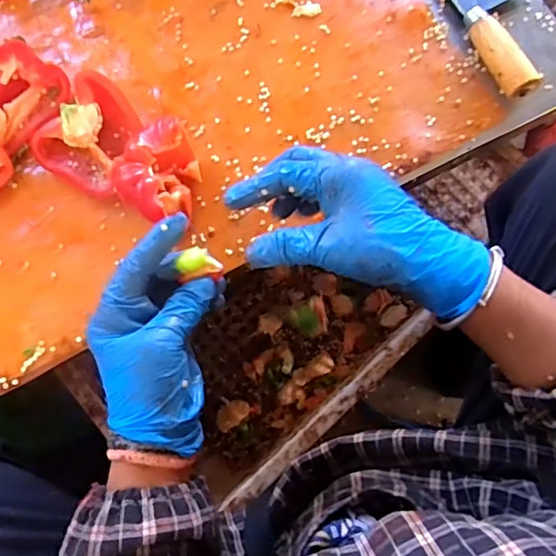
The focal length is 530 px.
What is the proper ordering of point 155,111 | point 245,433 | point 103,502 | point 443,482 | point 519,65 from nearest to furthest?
point 103,502, point 443,482, point 519,65, point 155,111, point 245,433

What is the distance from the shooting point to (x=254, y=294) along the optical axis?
2.837 feet

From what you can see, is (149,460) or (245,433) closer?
(149,460)

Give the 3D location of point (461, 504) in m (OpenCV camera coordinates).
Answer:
(0.137, 0.168, 0.401)

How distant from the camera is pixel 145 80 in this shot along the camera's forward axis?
534mm

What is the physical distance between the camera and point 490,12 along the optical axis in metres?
0.514

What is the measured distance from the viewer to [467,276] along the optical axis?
13.01 inches

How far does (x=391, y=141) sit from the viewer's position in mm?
498

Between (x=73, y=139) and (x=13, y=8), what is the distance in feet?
0.662

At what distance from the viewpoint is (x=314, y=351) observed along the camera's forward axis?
829mm

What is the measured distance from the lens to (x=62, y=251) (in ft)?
1.627

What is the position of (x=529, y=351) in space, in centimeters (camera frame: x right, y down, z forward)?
(16.1, 4.7, 33.9)

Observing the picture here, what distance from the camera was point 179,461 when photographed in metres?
0.346

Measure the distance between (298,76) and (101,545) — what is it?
43.1 cm

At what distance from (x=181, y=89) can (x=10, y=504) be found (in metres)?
0.395

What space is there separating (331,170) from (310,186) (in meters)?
0.018

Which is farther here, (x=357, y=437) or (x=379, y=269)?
(x=357, y=437)

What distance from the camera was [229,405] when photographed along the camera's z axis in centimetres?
78.8

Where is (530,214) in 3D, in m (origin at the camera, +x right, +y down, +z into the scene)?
(0.211, -0.053, 0.435)

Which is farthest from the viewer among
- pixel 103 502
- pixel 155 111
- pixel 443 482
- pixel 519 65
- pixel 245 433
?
pixel 245 433

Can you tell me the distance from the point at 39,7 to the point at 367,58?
1.162ft

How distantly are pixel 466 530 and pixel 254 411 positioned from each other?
0.549 m

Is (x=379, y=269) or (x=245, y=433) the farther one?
(x=245, y=433)
